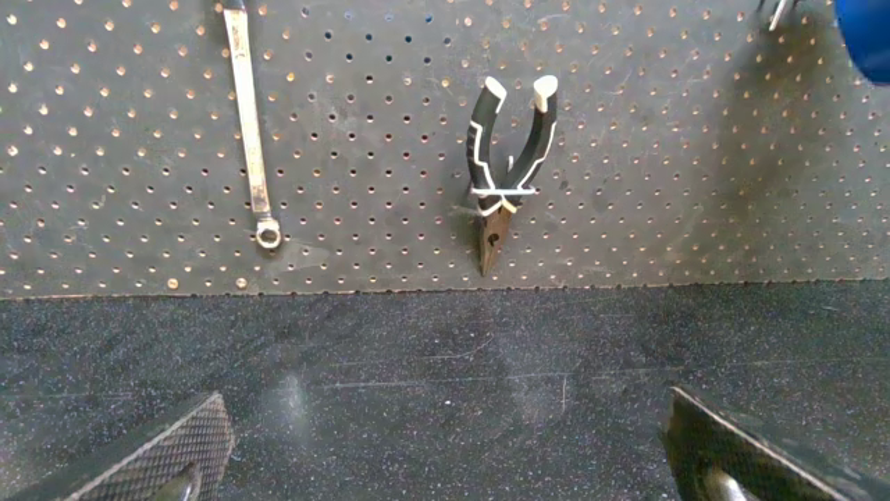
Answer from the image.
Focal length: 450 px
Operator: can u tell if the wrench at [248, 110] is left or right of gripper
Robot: left
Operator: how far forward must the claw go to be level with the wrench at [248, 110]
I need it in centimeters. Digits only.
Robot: 22.9
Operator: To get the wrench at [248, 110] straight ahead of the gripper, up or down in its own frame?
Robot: up
